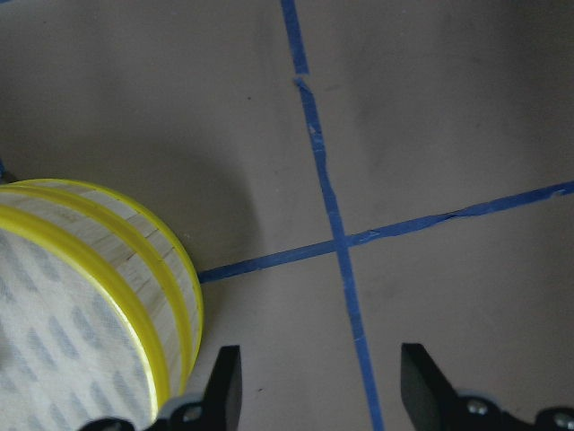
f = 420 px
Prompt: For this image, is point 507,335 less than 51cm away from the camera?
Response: Yes.

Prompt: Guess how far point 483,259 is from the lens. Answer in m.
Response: Somewhere near 0.339m.

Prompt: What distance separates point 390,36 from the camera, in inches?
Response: Roughly 12.1in from the viewpoint.

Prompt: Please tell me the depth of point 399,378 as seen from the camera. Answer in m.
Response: It's roughly 0.360m from the lens.

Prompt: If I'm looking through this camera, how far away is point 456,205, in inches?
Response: Somewhere near 13.0in.

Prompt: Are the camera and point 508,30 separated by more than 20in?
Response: No.

